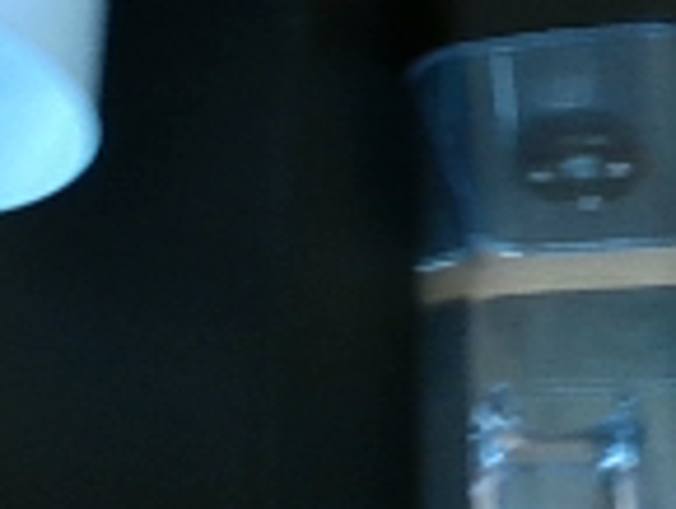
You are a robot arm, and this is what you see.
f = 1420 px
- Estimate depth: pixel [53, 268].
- 27.4cm.
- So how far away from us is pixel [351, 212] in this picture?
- 30.4cm.
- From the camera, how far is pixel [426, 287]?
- 34.4cm.
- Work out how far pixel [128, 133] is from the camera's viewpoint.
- 28.5cm.
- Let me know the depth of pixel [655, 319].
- 32.1cm.
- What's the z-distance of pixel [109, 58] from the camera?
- 29.5cm.
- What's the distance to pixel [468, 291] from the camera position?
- 33.8cm.
